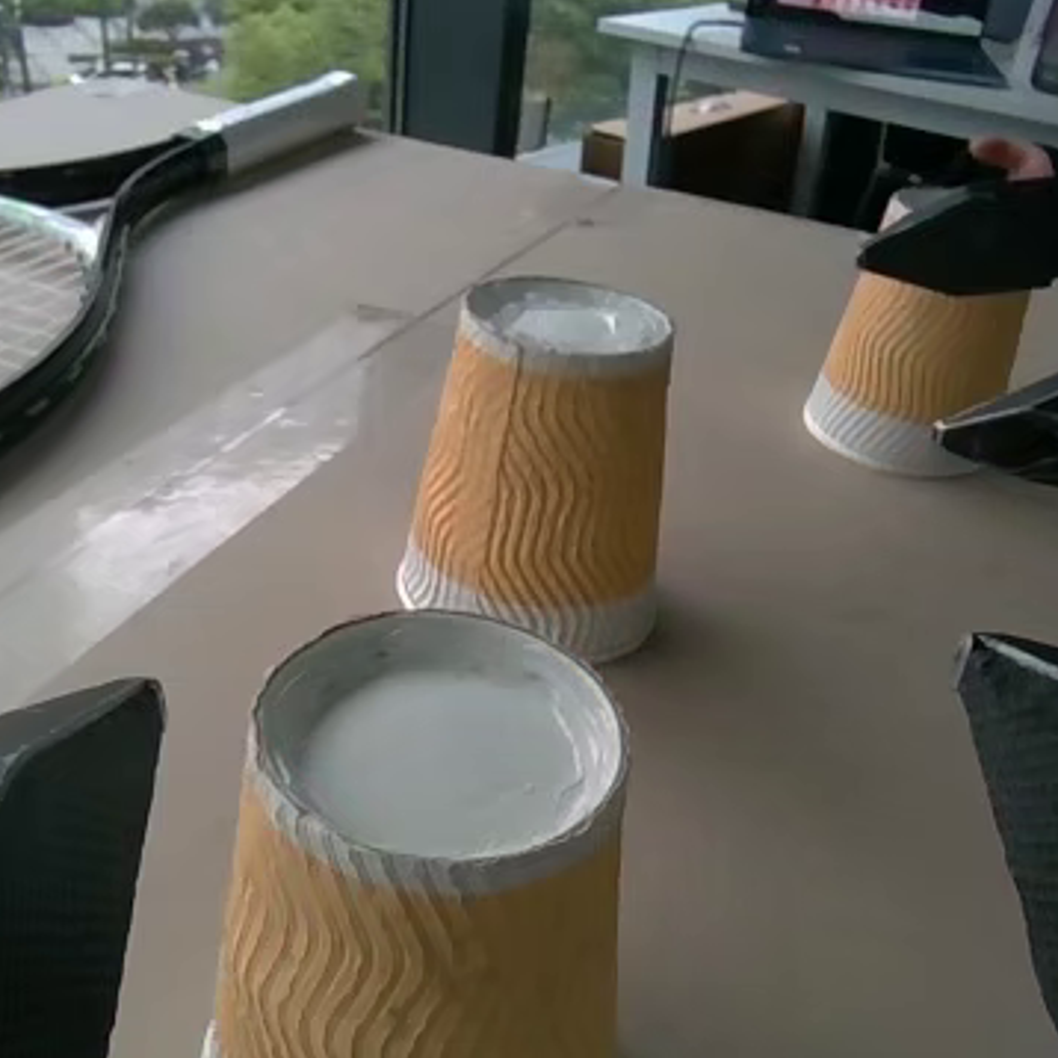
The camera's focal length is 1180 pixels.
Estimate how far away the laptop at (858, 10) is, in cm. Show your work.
Real span ≈ 28.7 cm
Opposite edges: (749, 10), (985, 10)
Span in the image = 985 - 749 = 236 px
Distance = focal length × real span / span in the image = 1180 × 28.7 / 236 = 143.5 cm
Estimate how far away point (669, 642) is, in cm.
31.8
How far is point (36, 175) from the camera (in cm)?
53.0
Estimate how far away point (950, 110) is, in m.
1.246
